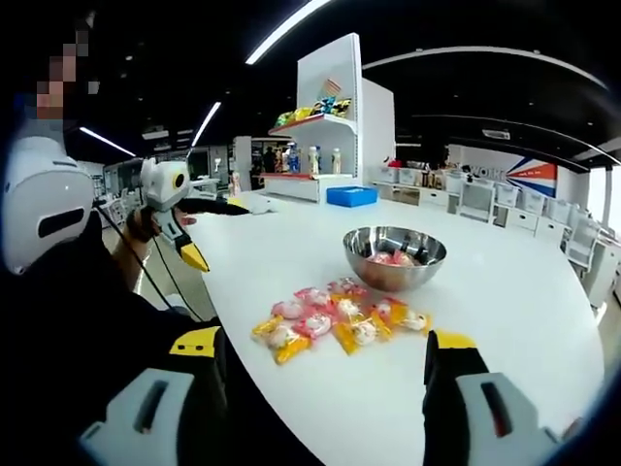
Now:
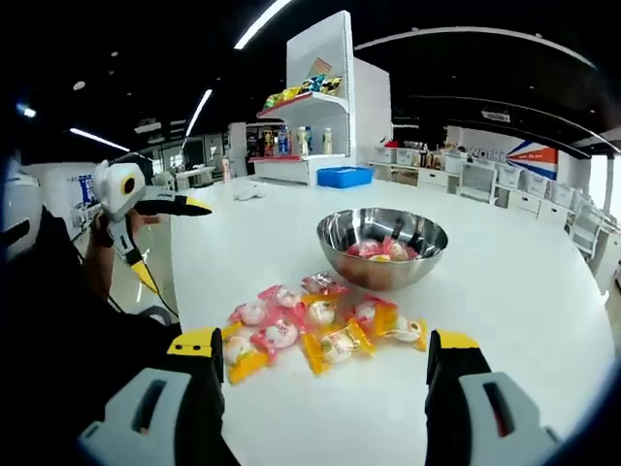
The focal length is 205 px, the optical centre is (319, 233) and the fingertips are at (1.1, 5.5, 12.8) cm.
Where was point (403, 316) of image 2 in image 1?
[412, 311]
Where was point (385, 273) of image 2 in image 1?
[397, 276]
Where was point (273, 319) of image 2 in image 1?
[309, 313]
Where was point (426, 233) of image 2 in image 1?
[429, 247]
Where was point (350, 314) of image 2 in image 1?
[372, 308]
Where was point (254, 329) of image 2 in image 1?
[293, 321]
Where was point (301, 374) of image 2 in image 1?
[336, 353]
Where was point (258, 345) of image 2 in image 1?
[299, 332]
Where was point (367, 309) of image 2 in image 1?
[384, 305]
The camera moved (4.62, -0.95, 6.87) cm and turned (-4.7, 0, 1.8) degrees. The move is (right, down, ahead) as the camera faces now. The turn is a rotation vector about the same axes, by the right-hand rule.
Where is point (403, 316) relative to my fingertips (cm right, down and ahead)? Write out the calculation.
In image 1: (412, 311)
Lens distortion: too large to triangulate
Estimated depth ≈ 24.1 cm
Right of the camera ≈ 11.2 cm
Down from the camera ≈ 11.1 cm
Offset = (right, down, depth) - fingertips = (11.2, 11.1, 24.1) - (1.1, 5.5, 12.8) = (10.1, 5.6, 11.3) cm
Between the fingers? no
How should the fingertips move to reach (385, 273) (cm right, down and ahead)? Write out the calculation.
In image 1: (397, 276)
Lens distortion: too large to triangulate
Estimated depth ≈ 22.1 cm
Right of the camera ≈ 7.5 cm
Down from the camera ≈ 4.5 cm
Offset = (right, down, depth) - fingertips = (7.5, 4.5, 22.1) - (1.1, 5.5, 12.8) = (6.4, -1.0, 9.3) cm
Between the fingers? no
